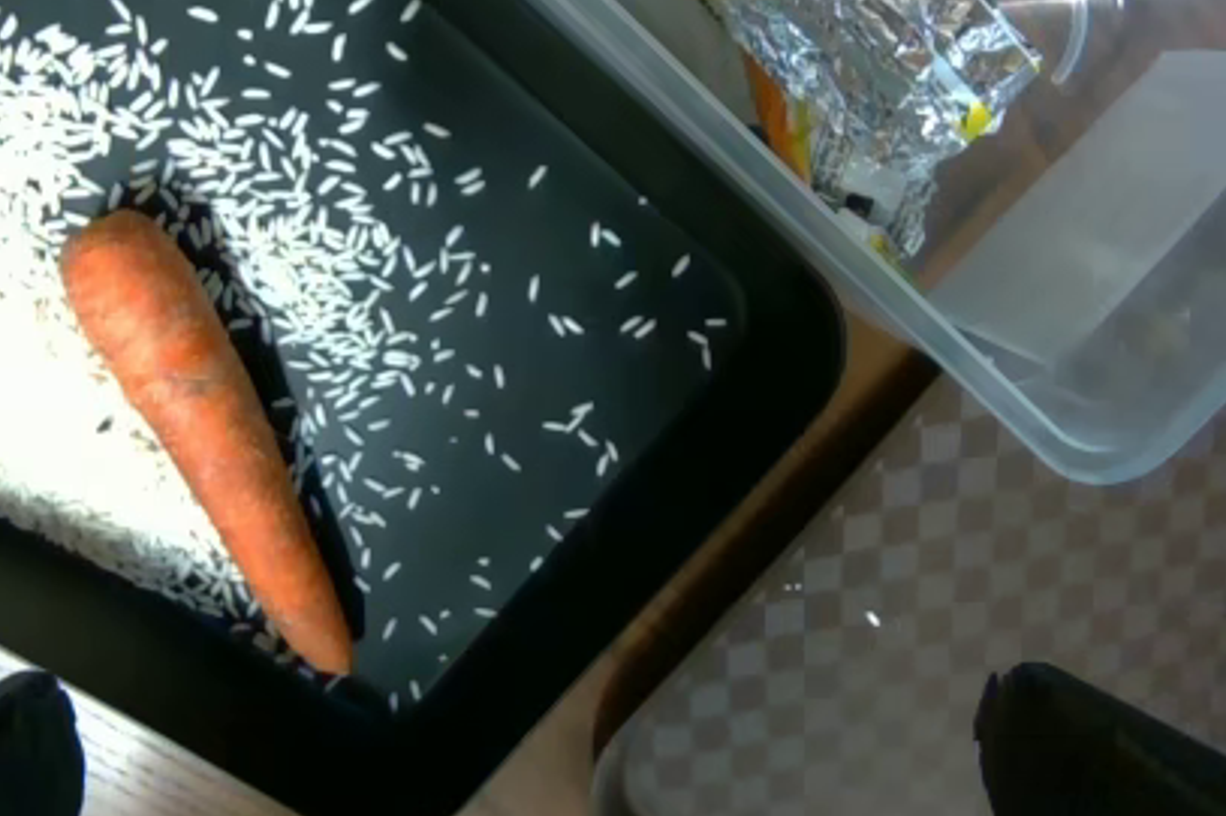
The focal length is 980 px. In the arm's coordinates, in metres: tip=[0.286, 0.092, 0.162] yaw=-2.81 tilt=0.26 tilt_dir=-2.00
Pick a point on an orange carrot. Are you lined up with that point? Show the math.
Orange carrot: at (137, 296)
Where the gripper would land: (403, 333)
Error right in the picture ~ -0.061 m
Error up in the picture ~ 0.017 m
Picture right, in the arm's axes = (cos(yaw), sin(yaw)) = (cos(-2.81), sin(-2.81)) = (-0.946, -0.326)
Picture up, in the arm's axes = (-sin(yaw), cos(yaw)) = (0.326, -0.946)
Move = error right * picture right + error up * picture up = -0.061 * (-0.946, -0.326) + 0.017 * (0.326, -0.946) = (0.063, 0.004) m
Goal = tip + move = (0.286, 0.092) + (0.063, 0.004) = (0.349, 0.096) m
Distance to move = sqrt(0.063**2 + 0.004**2) = 0.063 m
Lined up (within 0.02 m)? 0.063 >= 0.02, so no
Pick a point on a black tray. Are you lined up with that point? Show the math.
Black tray: at (378, 769)
Where the gripper would land: (403, 333)
Error right in the picture ~ -0.011 m
Error up in the picture ~ -0.128 m
Picture right, in the arm's axes = (cos(yaw), sin(yaw)) = (cos(-2.81), sin(-2.81)) = (-0.946, -0.326)
Picture up, in the arm's axes = (-sin(yaw), cos(yaw)) = (0.326, -0.946)
Move = error right * picture right + error up * picture up = -0.011 * (-0.946, -0.326) + (-0.128) * (0.326, -0.946) = (-0.031, 0.125) m
Goal = tip + move = (0.286, 0.092) + (-0.031, 0.125) = (0.255, 0.217) m
Distance to move = sqrt((-0.031)**2 + 0.125**2) = 0.129 m
Lined up (within 0.02 m)? 0.129 >= 0.02, so no
